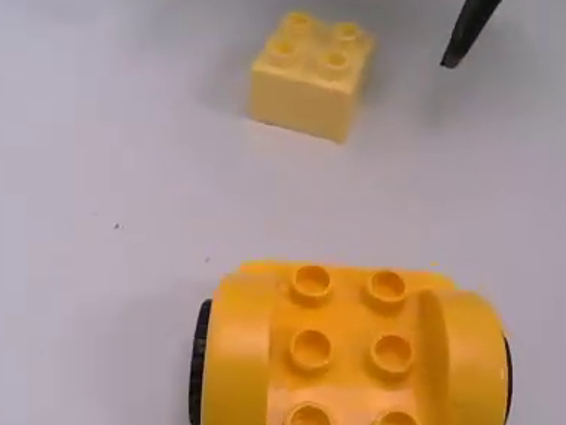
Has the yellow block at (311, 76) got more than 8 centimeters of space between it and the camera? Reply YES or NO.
YES

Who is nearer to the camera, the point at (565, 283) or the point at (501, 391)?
the point at (501, 391)

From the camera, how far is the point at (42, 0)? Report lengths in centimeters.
about 23.1 centimeters

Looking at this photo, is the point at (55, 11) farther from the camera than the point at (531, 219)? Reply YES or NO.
YES

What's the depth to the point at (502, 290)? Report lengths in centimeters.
about 15.2 centimeters

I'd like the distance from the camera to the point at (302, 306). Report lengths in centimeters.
about 11.9 centimeters

